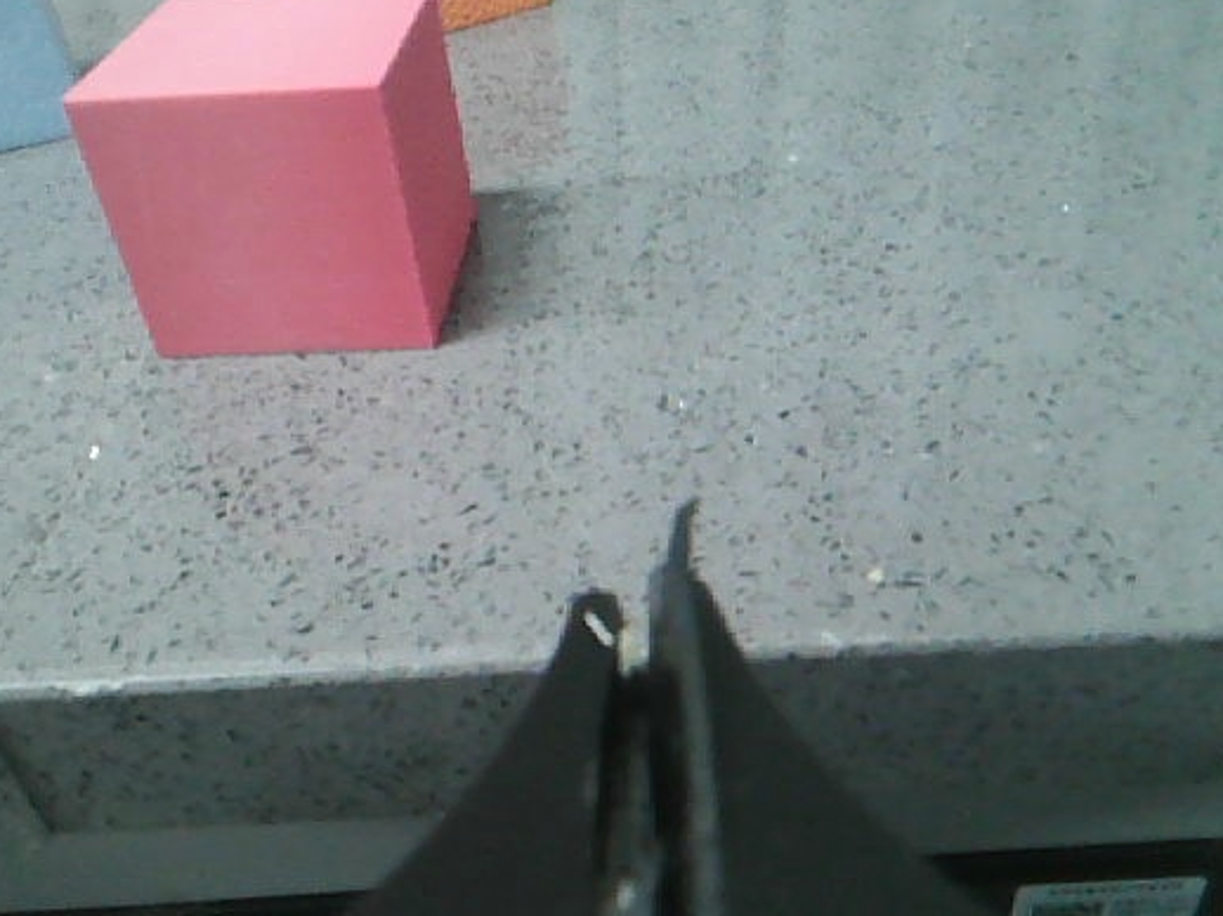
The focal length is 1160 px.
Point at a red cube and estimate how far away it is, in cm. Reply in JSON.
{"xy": [279, 168], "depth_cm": 22.7}
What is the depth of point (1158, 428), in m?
0.211
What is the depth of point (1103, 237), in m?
0.266
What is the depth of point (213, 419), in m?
0.237
